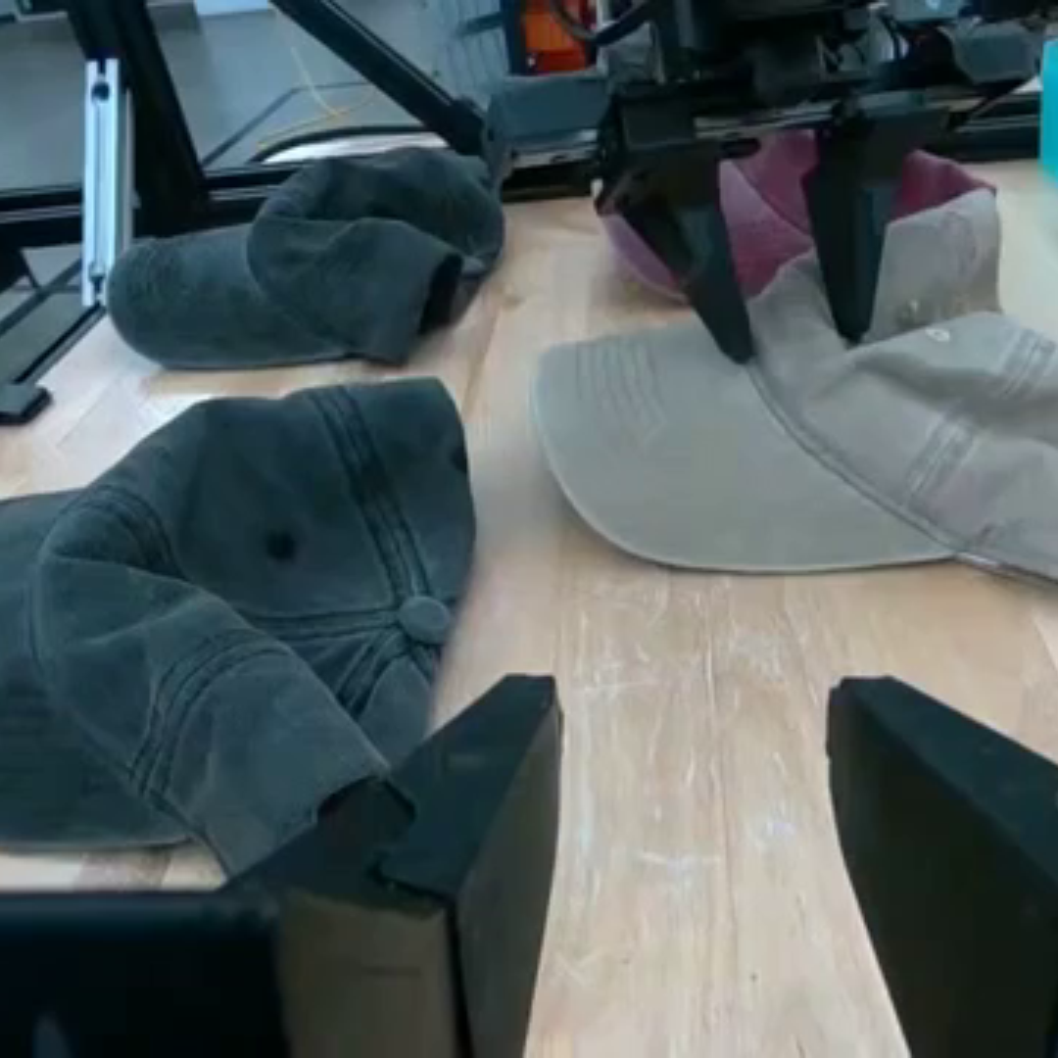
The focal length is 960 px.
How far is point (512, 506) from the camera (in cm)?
35.2
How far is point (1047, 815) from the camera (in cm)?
7.0
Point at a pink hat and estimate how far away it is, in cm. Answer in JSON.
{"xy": [762, 195], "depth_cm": 46.1}
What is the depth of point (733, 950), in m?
0.210
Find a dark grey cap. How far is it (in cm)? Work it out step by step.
Location: (357, 263)
Opposite edges: (117, 263), (496, 254)
Apparent span = sqrt((496 - 117)**2 + (263 - 254)**2) = 379 px
Real span ~ 19.4 cm
Distance from the camera = focal length * real span / apparent span = 960 * 19.4 / 379 = 49.1 cm
